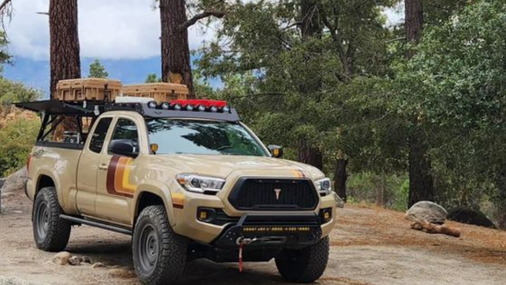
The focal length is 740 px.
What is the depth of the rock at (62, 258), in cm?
1001.6
